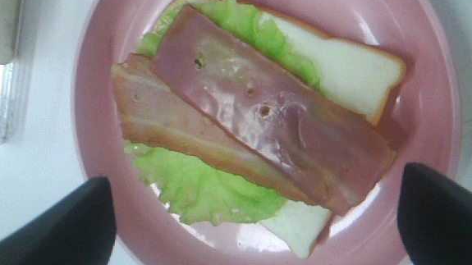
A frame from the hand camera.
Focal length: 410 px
**What's the along-axis gap between the gripper tips and the bacon strip near column 329, row 153?**
58 millimetres

**The bacon strip near column 329, row 153, relative to the gripper: left side or right side?**
right

